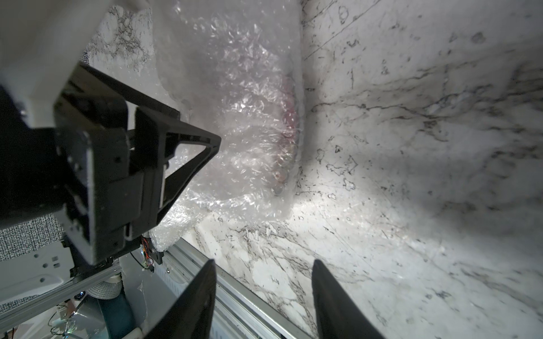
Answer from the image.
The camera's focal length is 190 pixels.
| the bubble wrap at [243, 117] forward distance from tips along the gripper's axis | 10.0 centimeters |
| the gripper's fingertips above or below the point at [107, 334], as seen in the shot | above |
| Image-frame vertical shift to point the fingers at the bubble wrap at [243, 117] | up |
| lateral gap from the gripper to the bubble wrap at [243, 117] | left 2.0 centimeters |
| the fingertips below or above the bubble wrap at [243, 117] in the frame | below |
